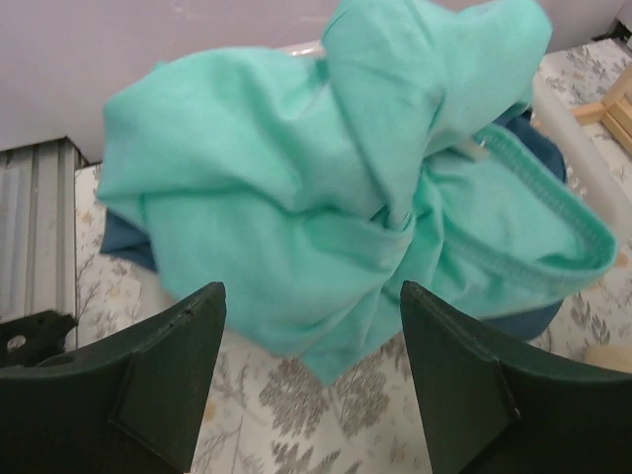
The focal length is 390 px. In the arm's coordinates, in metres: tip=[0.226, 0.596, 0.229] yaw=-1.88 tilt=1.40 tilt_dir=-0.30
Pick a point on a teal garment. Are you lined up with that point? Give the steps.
Teal garment: at (310, 183)
Where the gripper would land if lowered straight down: (318, 340)
Gap right in the picture ≈ -0.002 m
Gap up in the picture ≈ 0.061 m
Picture right, in the arm's axes = (cos(yaw), sin(yaw)) = (cos(-1.88), sin(-1.88)) = (-0.304, -0.953)
Picture up, in the arm's axes = (-sin(yaw), cos(yaw)) = (0.953, -0.304)
Move = gap right · picture right + gap up · picture up = -0.002 · (-0.304, -0.953) + 0.061 · (0.953, -0.304) = (0.059, -0.017) m
Goal = tip + move = (0.226, 0.596) + (0.059, -0.017) = (0.285, 0.579) m
Length of the move = √(0.059² + (-0.017)²) = 0.061 m
Lined up (within 0.02 m)? 0.061 ≥ 0.02, so no
